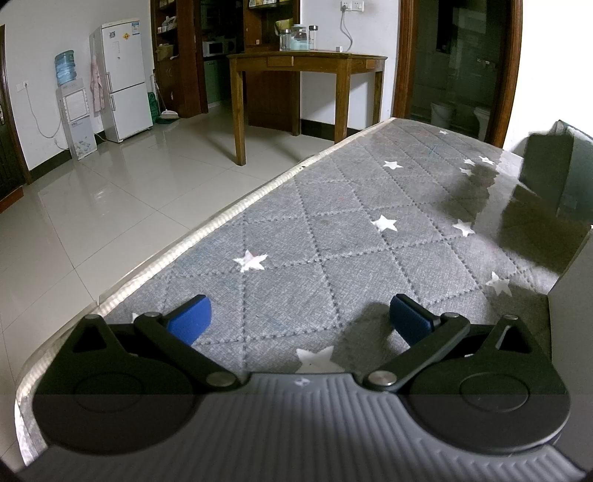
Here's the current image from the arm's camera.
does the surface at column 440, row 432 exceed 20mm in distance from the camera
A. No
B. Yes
B
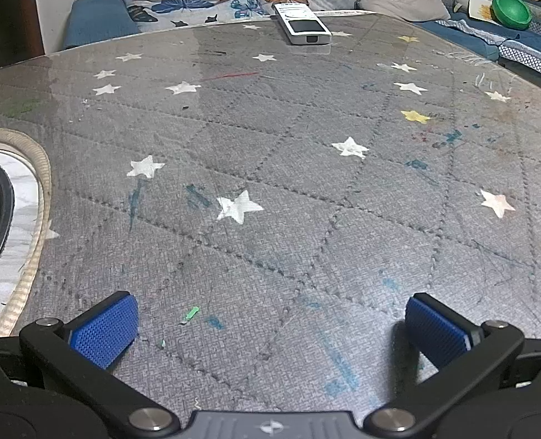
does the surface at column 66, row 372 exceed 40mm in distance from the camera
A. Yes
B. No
A
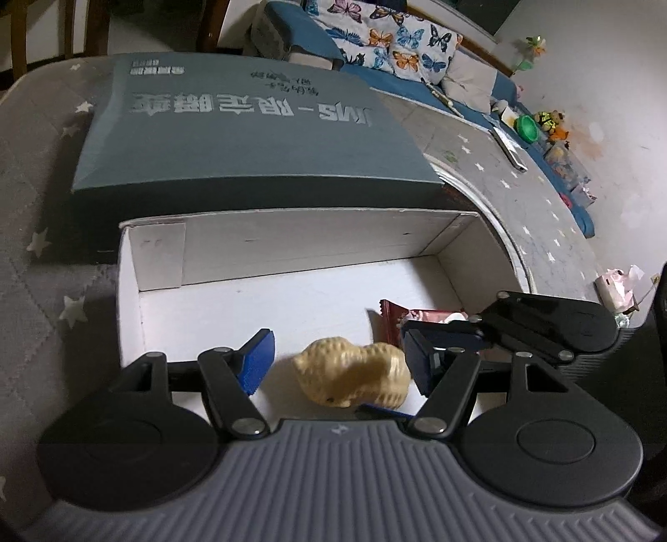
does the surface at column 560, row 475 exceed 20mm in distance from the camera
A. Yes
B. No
A
